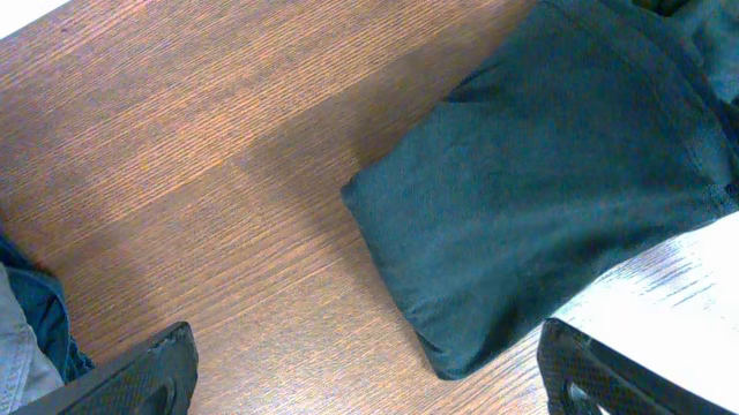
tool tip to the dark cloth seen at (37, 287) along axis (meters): 0.13
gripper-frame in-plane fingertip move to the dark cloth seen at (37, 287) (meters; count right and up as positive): -0.22, -0.09
